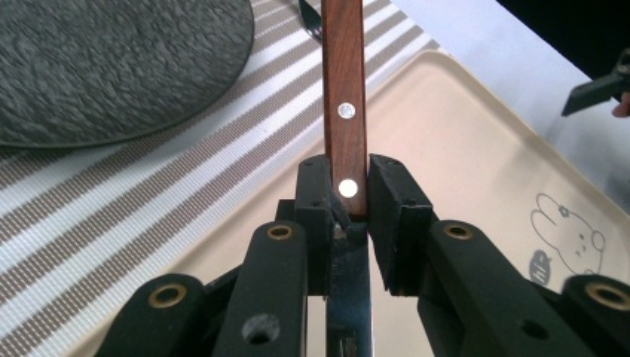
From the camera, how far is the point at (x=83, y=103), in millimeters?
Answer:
165 mm.
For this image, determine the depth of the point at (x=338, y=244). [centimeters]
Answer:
9.2 cm.
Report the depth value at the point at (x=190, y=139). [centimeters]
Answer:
19.2 cm.
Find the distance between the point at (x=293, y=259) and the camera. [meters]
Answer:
0.063 m.
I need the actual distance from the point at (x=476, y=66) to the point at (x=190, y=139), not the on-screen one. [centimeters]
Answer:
29.2 cm.
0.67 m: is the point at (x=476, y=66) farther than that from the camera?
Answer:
No.
